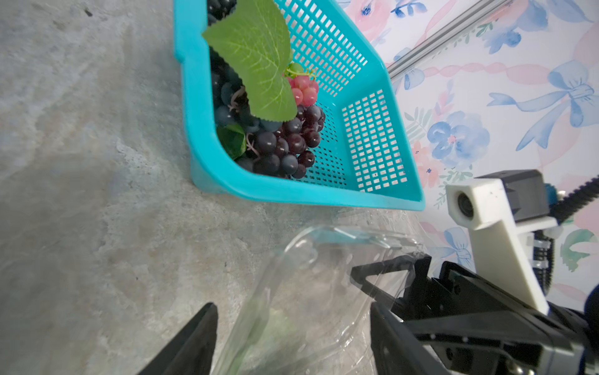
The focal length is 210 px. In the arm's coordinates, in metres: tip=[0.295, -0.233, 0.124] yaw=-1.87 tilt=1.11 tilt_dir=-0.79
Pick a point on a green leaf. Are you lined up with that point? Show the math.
Green leaf: pixel (248, 38)
Spot straight below the gripper: (201, 305)
Gap right in the picture ≈ -0.042 m, after correcting for the viewing angle (in raw pixels, the point is right of the landing spot)
Gap up in the picture ≈ 0.133 m
Picture right, in the arm's axes = (cos(yaw), sin(yaw)) = (cos(-1.87), sin(-1.87)) = (-0.295, -0.956)
Picture up, in the arm's axes = (-sin(yaw), cos(yaw)) = (0.956, -0.295)
Move = gap right × picture right + gap up × picture up = -0.042 × (-0.295, -0.956) + 0.133 × (0.956, -0.295) = (0.140, 0.001) m
Target = tip + move = (0.295, -0.233) + (0.140, 0.001) = (0.435, -0.232) m
Distance to move = √(0.140² + 0.001²) = 0.140 m
Lined up (within 0.02 m)? 0.140 ≥ 0.02, so no
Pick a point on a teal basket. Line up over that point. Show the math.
Teal basket: pixel (362, 172)
Spot straight below the gripper: (201, 305)
Gap right in the picture ≈ 0.240 m
Gap up in the picture ≈ 0.193 m
Picture right, in the arm's axes = (cos(yaw), sin(yaw)) = (cos(-1.87), sin(-1.87)) = (-0.295, -0.956)
Picture up, in the arm's axes = (-sin(yaw), cos(yaw)) = (0.956, -0.295)
Move = gap right × picture right + gap up × picture up = 0.240 × (-0.295, -0.956) + 0.193 × (0.956, -0.295) = (0.114, -0.286) m
Target = tip + move = (0.295, -0.233) + (0.114, -0.286) = (0.409, -0.519) m
Distance to move = √(0.114² + (-0.286)²) = 0.308 m
Lined up before moving (within 0.02 m)? 0.308 ≥ 0.02, so no
